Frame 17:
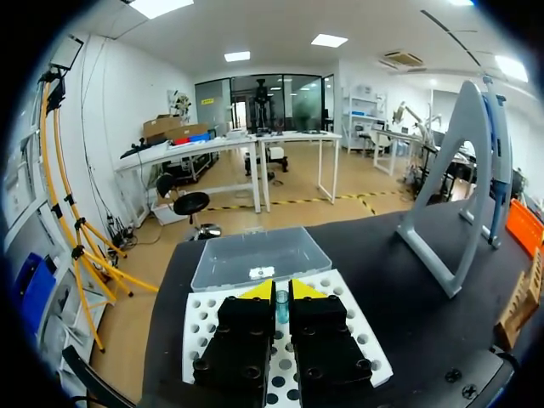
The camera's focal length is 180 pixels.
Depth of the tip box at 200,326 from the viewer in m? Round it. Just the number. 0.1
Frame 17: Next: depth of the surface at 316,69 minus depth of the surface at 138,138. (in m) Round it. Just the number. 2.3
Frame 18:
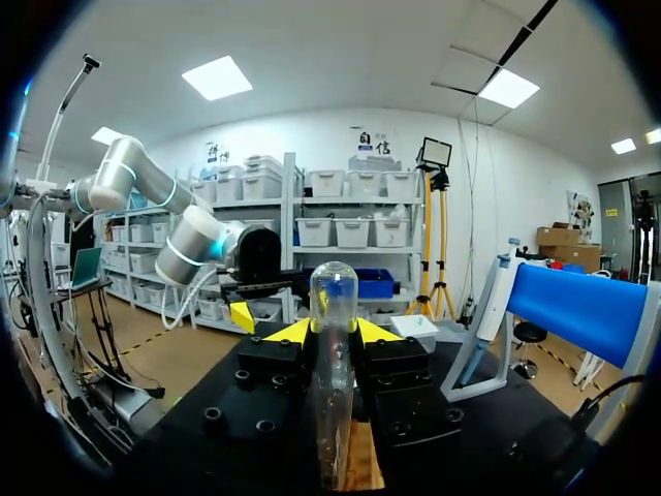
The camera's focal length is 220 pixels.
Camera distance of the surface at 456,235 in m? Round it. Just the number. 2.2
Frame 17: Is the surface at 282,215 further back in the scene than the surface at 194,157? No
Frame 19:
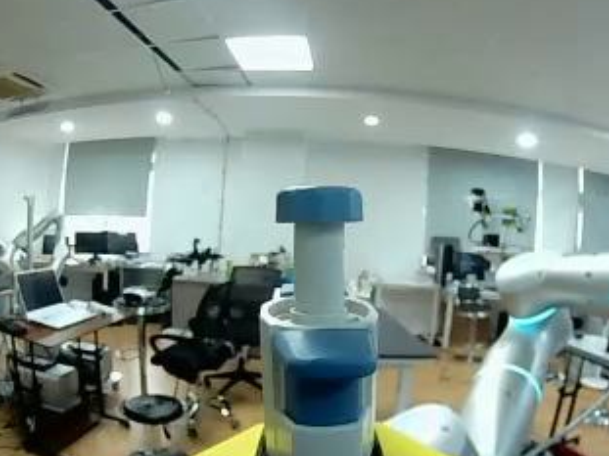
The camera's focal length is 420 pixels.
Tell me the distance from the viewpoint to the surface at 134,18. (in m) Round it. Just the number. 2.4
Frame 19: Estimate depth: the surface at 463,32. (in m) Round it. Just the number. 2.4
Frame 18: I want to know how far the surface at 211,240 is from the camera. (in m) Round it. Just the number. 0.4
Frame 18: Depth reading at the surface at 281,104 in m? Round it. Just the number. 2.2
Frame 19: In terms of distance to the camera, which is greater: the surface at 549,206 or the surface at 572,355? surface at 549,206
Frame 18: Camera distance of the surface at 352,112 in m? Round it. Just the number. 2.3
